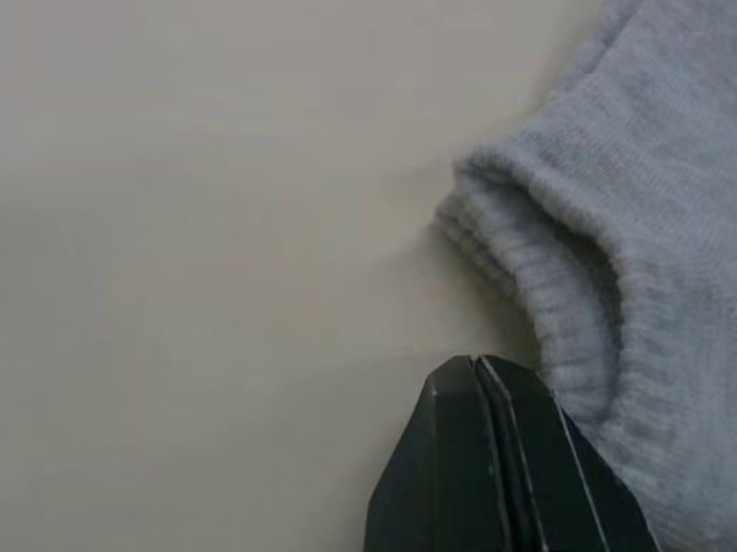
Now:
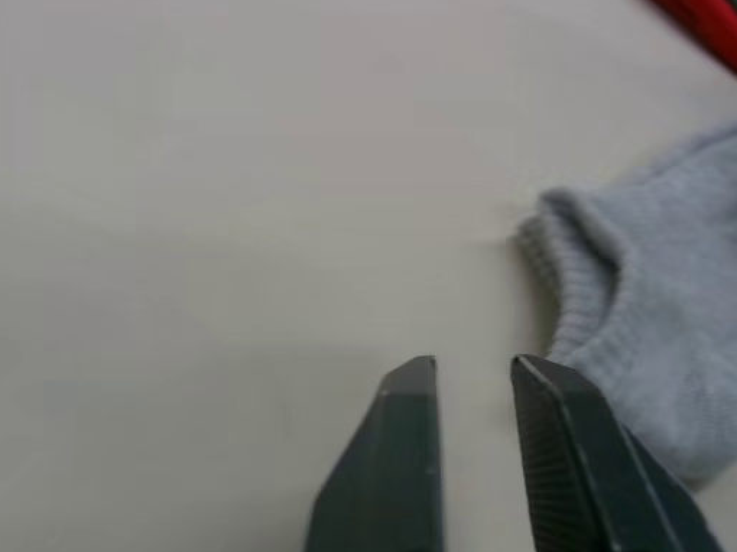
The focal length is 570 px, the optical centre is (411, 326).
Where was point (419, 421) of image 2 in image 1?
on the gripper
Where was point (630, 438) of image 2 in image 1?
on the gripper
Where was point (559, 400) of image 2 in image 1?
on the gripper
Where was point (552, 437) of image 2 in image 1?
on the gripper
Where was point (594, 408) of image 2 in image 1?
on the gripper
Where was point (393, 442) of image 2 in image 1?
on the gripper
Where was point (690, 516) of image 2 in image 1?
on the gripper
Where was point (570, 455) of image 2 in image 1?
on the gripper
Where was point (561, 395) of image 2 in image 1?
on the gripper
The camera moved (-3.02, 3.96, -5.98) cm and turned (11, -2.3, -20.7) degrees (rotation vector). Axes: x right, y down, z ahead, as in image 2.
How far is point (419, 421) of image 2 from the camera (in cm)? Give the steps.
Same point in image 1: it moves with the camera, so can't triangulate
Depth ≈ 7.4 cm
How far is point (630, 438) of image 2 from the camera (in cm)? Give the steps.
Same point in image 1: it moves with the camera, so can't triangulate
Depth ≈ 6.9 cm
